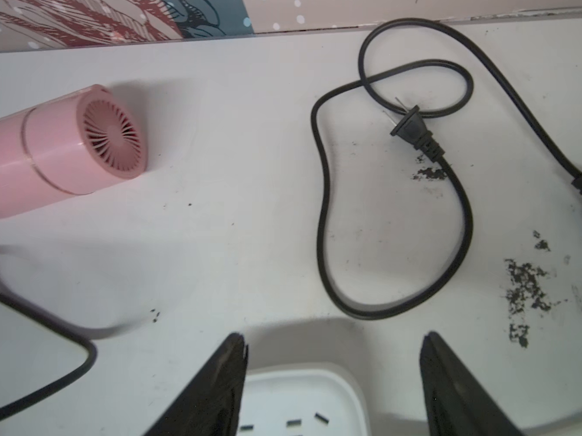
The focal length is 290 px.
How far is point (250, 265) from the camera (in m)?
0.21
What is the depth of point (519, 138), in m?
0.22
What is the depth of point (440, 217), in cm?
20.6
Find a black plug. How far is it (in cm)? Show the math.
Location: (411, 128)
Opposite edges: (402, 118), (443, 153)
Size in pixels = √((443 - 402)² + (153 - 118)²) = 54 px
Real size ≈ 3.8 cm
Depth = focal length × real size / size in pixels = 290 × 3.8 / 54 = 20.4 cm
